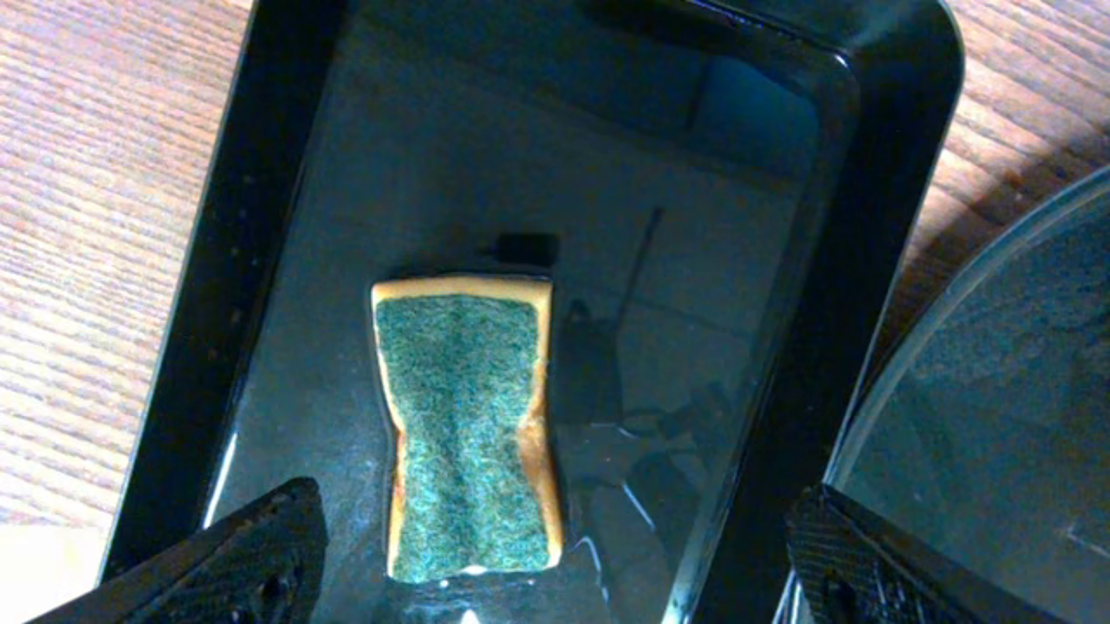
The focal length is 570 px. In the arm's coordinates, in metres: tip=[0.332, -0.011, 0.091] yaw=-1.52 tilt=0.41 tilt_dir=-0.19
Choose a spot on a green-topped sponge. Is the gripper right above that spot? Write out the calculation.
Green-topped sponge: pixel (469, 425)
Where the gripper would land: (531, 410)
Gap right in the picture: about -0.018 m
Gap up in the picture: about -0.004 m
Picture right, in the arm's axes = (cos(yaw), sin(yaw)) = (cos(-1.52), sin(-1.52)) = (0.051, -0.999)
Picture up, in the arm's axes = (-sin(yaw), cos(yaw)) = (0.999, 0.051)
Move = gap right * picture right + gap up * picture up = -0.018 * (0.051, -0.999) + (-0.004) * (0.999, 0.051) = (-0.005, 0.018) m
Goal = tip + move = (0.332, -0.011) + (-0.005, 0.018) = (0.327, 0.007) m
Length of the move = sqrt((-0.005)^2 + 0.018^2) = 0.019 m
Lined up (within 0.02 m)? 0.019 < 0.02, so yes
